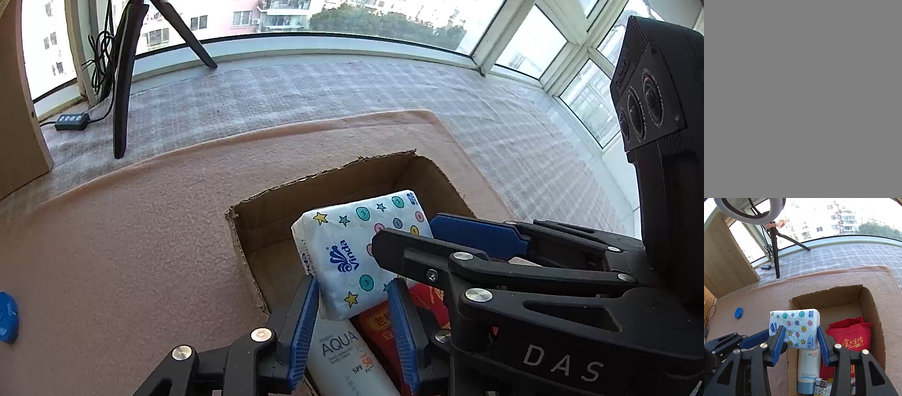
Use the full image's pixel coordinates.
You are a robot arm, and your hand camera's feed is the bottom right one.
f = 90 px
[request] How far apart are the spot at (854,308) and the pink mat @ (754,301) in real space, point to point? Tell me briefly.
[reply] Best guess: 341 millimeters.
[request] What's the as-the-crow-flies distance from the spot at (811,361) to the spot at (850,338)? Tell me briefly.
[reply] Straight line: 84 millimeters.
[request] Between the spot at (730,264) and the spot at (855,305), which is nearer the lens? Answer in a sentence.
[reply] The spot at (855,305) is in front.
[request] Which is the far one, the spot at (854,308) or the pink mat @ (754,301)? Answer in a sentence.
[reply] That would be the pink mat @ (754,301).
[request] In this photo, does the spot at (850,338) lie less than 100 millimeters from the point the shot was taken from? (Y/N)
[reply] N
